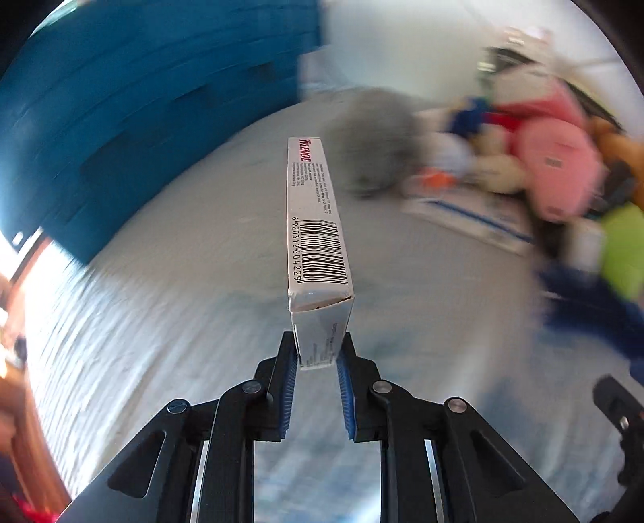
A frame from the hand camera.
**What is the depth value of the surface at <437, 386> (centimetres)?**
roughly 12.8 centimetres

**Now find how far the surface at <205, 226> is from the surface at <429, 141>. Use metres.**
roughly 0.229 metres

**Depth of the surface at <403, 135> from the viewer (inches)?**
roughly 7.5 inches

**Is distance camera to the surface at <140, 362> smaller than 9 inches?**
yes

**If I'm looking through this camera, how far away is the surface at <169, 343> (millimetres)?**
roughly 159 millimetres

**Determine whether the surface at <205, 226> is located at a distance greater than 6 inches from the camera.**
yes

